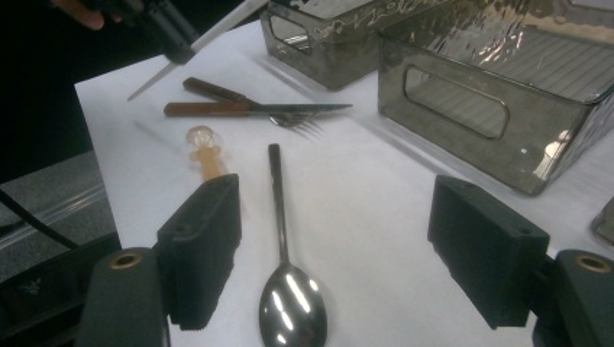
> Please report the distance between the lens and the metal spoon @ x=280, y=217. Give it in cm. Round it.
22 centimetres
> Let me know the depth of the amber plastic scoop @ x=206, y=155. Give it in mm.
273 millimetres
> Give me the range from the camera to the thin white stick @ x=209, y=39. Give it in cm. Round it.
25 centimetres
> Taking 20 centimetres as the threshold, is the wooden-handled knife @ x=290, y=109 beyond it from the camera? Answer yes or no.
Yes
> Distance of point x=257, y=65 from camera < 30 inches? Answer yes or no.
Yes
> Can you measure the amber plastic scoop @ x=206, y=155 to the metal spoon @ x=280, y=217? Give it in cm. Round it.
10 centimetres
